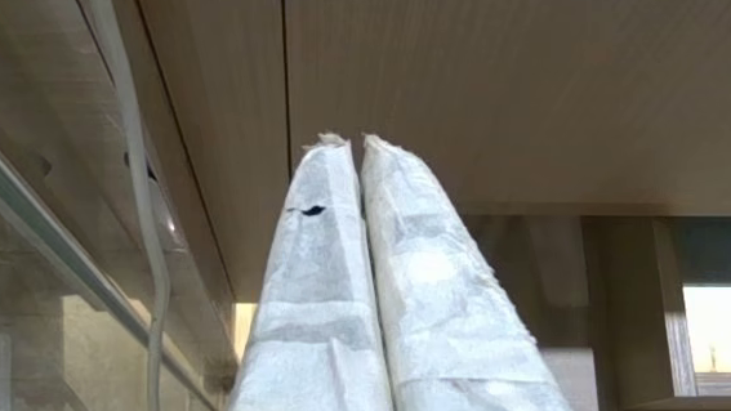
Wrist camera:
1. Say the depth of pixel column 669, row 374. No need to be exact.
Along the camera's viewing axis, pixel column 669, row 374 is 611 mm out.
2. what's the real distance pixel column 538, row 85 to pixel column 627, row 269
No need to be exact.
The straight-line distance between pixel column 538, row 85 and pixel column 627, row 269 is 350 mm.
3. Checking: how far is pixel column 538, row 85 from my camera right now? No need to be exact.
Pixel column 538, row 85 appears at a camera distance of 374 mm.
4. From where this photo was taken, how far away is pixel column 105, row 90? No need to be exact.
Judging by eye, pixel column 105, row 90 is 258 mm from the camera.
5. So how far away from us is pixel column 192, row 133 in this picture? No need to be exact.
Relative to the camera, pixel column 192, row 133 sits at a depth of 408 mm.
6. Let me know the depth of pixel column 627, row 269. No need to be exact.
The scene depth at pixel column 627, row 269 is 683 mm.
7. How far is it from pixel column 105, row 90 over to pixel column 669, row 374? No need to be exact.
Going straight from pixel column 105, row 90 to pixel column 669, row 374 covers 487 mm.
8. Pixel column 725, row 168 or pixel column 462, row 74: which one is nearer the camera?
Pixel column 725, row 168 and pixel column 462, row 74 differ in depth, and the closer of them is pixel column 462, row 74.
